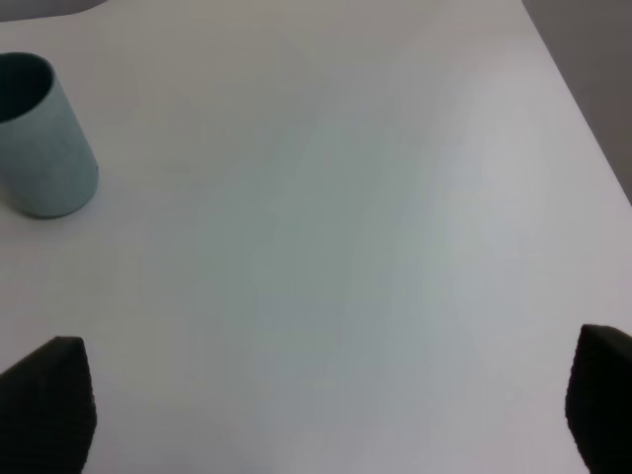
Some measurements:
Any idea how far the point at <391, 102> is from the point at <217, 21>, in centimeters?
19.7 centimeters.
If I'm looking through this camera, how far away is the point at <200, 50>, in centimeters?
54.5 centimeters.
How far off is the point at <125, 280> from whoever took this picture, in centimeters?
40.0 centimeters.
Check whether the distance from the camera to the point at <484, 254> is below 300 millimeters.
No.
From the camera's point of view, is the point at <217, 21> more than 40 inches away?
No.
